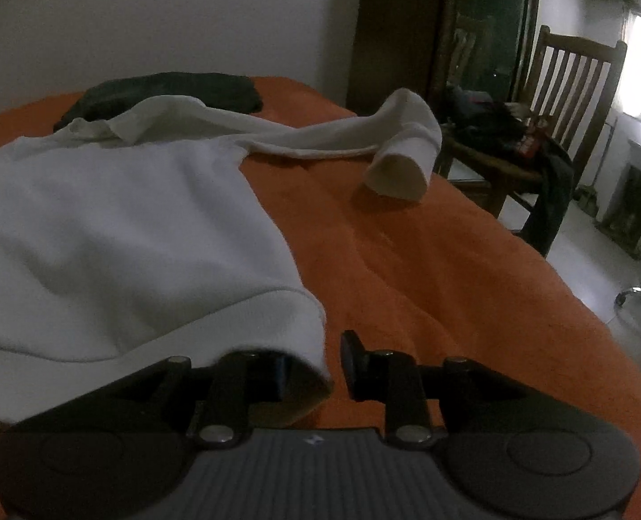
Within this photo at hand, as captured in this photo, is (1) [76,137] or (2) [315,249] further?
(1) [76,137]

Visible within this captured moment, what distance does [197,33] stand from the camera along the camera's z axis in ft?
3.326

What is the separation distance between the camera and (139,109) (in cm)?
42.6

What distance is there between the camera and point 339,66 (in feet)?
4.470

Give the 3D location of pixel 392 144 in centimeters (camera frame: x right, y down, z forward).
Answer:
(8.9, -14.4, 38.9)

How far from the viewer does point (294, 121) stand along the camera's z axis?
0.607 metres

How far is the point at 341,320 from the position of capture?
25.2 centimetres

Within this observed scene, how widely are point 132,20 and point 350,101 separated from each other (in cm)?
105.6

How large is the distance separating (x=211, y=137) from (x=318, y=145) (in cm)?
16.4

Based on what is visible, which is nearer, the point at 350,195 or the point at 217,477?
the point at 217,477

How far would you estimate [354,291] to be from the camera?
0.279 metres

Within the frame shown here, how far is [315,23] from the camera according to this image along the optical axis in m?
1.187

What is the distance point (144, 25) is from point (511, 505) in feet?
4.741

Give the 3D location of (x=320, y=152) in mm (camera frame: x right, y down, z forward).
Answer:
(-1, -160, 475)

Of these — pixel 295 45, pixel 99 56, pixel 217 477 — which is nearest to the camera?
pixel 217 477

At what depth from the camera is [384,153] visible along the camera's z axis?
1.237 ft

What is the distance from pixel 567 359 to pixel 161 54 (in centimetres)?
143.9

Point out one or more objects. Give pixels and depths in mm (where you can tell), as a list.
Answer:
- wooden chair [564, 92]
- mirror [475, 34]
- rolled cuff [399, 172]: 396 mm
- dark green garment [162, 92]
